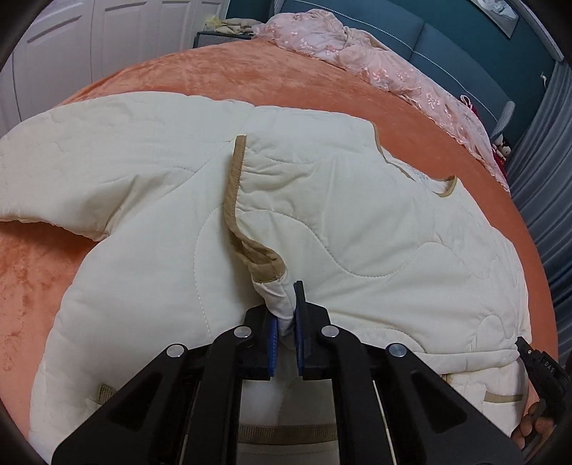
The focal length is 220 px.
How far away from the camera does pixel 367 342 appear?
0.328ft

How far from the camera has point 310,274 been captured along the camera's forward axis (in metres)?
0.115

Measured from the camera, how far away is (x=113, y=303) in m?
0.071

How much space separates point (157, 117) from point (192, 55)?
445 mm

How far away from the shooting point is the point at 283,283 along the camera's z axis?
0.316 ft

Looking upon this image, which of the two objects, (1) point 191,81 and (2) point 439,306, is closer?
(2) point 439,306

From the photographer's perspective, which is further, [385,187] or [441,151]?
[441,151]

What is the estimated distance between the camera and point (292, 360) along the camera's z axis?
91mm

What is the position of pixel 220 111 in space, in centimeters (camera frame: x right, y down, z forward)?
(-6.4, -11.7, 18.4)

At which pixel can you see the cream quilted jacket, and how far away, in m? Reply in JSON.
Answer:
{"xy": [357, 222], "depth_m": 0.143}

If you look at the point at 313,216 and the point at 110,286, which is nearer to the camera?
the point at 110,286

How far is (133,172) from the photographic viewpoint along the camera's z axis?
0.334 ft

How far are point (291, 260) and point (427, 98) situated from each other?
1208mm

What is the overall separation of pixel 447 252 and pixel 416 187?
85mm

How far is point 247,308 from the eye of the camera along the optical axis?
0.317 ft

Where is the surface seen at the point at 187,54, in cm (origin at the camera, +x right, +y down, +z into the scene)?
(-25.7, -46.5, 39.1)

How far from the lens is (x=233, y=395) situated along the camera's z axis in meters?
0.048

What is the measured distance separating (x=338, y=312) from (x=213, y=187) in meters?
0.100
